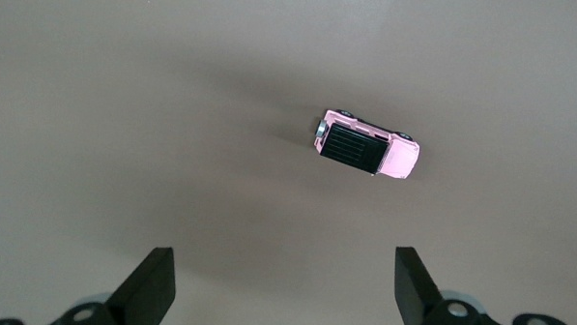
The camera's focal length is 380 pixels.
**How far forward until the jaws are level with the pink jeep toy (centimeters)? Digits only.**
26.6

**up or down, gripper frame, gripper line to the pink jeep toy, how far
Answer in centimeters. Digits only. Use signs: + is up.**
0.8

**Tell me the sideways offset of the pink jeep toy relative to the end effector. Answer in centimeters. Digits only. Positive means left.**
-5.2

